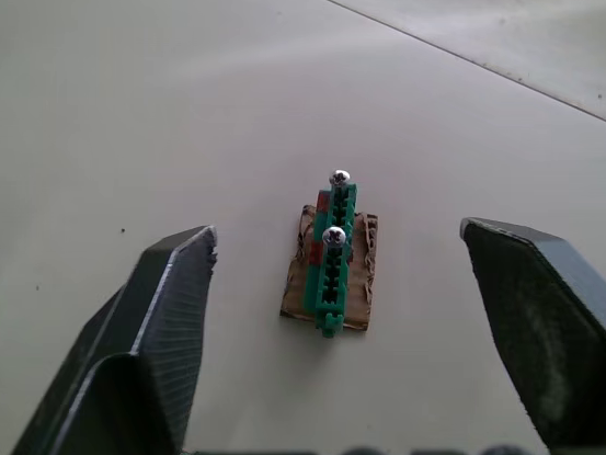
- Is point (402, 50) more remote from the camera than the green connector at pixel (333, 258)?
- yes
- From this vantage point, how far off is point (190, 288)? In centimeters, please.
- 8.2 centimeters
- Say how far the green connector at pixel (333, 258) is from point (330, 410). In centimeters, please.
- 4.4 centimeters
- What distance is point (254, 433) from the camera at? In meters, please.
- 0.118 meters
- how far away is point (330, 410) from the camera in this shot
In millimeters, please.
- 123 millimeters
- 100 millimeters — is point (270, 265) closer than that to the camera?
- no
